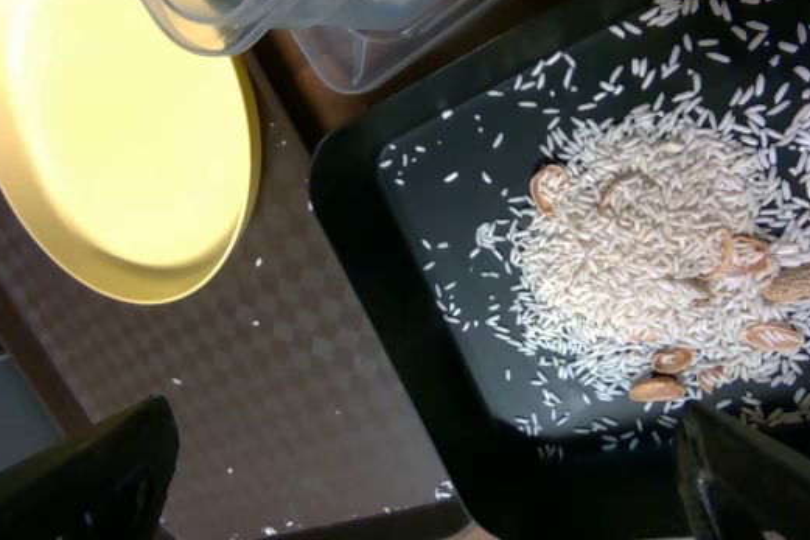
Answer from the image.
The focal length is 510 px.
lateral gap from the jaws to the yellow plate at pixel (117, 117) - 6.4 inches to the left
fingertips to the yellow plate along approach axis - 7.9 inches
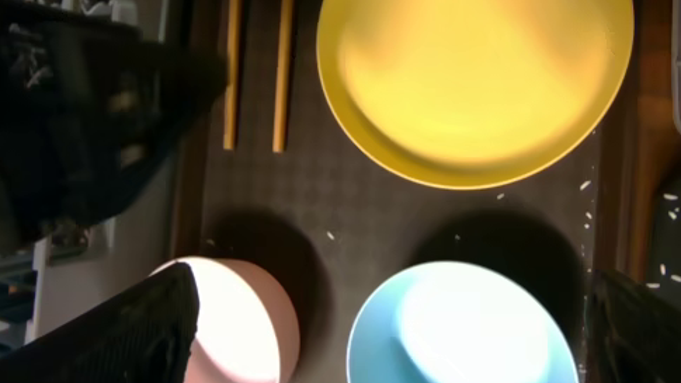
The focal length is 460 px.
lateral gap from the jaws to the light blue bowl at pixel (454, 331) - 1.6 inches to the right
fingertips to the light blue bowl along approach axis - 5.2 inches
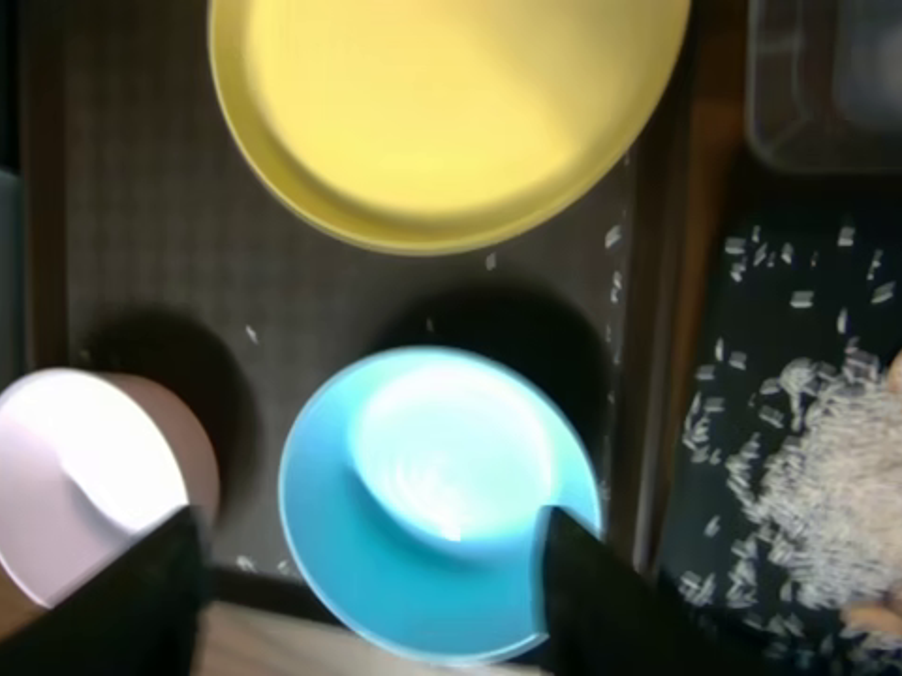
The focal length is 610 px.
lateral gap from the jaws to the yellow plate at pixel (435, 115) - 1.1 inches to the right
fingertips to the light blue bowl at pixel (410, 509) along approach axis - 5.7 inches
